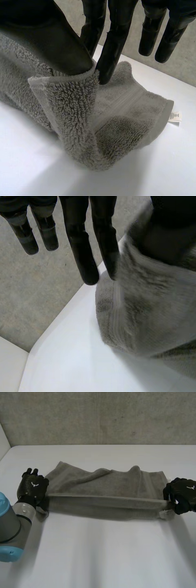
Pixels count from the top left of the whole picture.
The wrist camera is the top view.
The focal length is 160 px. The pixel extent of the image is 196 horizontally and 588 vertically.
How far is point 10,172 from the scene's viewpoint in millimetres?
196

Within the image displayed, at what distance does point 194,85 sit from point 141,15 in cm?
34.0

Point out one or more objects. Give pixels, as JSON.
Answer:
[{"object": "small white label", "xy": [175, 117]}, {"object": "towel", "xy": [104, 122]}]

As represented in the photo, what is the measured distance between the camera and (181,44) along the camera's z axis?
590 millimetres

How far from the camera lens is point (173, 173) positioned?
266mm

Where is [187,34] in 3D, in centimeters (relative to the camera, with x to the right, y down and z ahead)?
(32.4, -22.7, 57.0)

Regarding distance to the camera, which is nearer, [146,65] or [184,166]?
[184,166]

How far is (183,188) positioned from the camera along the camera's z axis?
0.25 metres

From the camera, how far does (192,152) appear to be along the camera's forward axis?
0.32 m

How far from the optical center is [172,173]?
0.27 metres

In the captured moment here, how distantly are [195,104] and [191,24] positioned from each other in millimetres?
288

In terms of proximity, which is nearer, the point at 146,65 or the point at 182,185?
the point at 182,185

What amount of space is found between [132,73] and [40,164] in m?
0.44

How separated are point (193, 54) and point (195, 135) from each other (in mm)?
354

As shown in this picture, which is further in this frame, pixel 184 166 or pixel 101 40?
pixel 101 40

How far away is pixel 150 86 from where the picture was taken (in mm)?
516

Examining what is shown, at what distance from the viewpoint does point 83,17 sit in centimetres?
76.2

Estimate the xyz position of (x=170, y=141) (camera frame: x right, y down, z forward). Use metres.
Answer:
(0.147, 0.087, 0.322)
